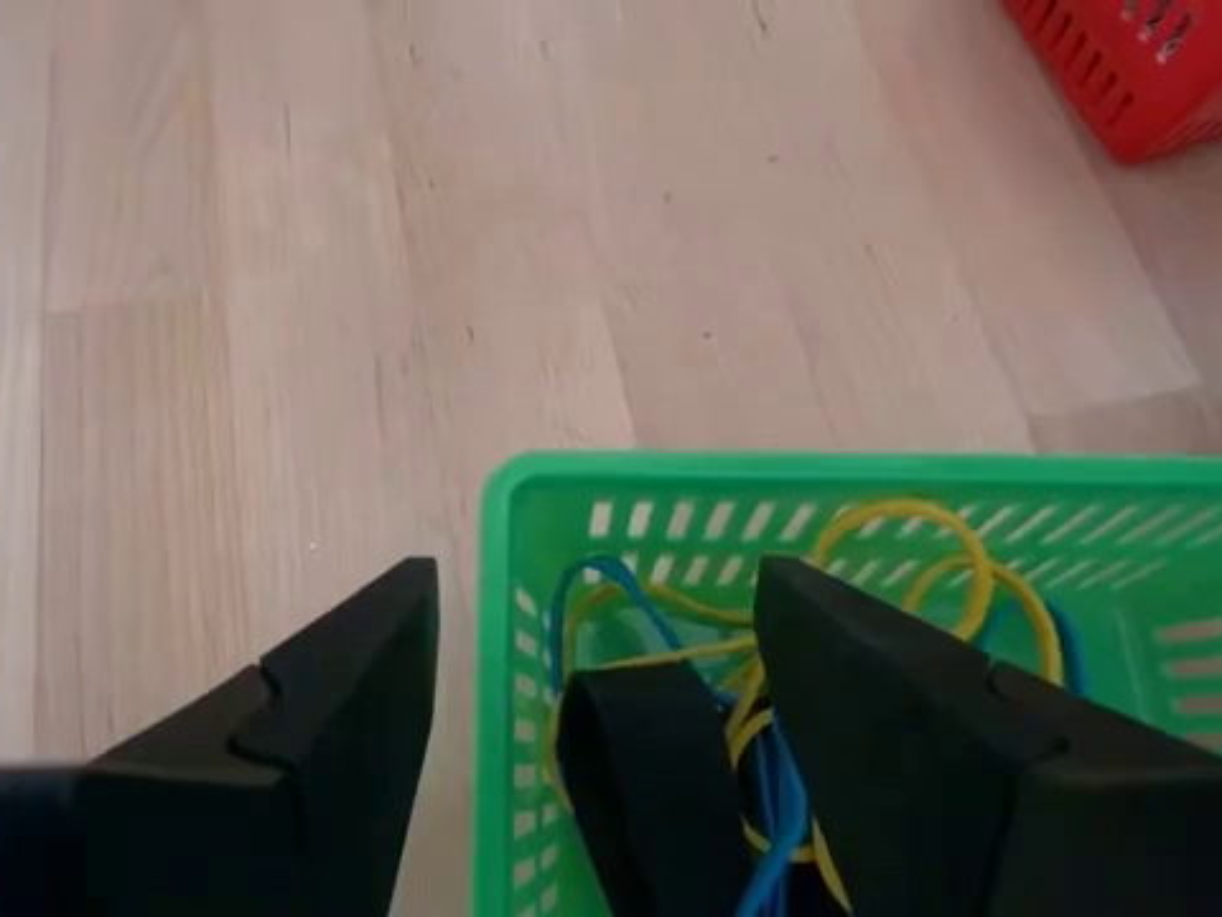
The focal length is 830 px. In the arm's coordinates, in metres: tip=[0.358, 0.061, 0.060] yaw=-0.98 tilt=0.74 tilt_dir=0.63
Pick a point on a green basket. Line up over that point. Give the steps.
Green basket: at (535, 510)
Going straight down, the gripper lands at: (594, 667)
Offset right in the picture ≈ -0.011 m
Offset up in the picture ≈ 0.019 m
Picture right, in the arm's axes = (cos(yaw), sin(yaw)) = (cos(-0.98), sin(-0.98)) = (0.557, -0.830)
Picture up, in the arm's axes = (-sin(yaw), cos(yaw)) = (0.830, 0.557)
Move = offset right * picture right + offset up * picture up = -0.011 * (0.557, -0.830) + 0.019 * (0.830, 0.557) = (0.010, 0.020) m
New position = tip + move = (0.358, 0.061) + (0.010, 0.020) = (0.368, 0.081) m
Distance to move = sqrt(0.010^2 + 0.020^2) = 0.022 m
Lined up already (within 0.02 m)? 0.022 >= 0.02, so no
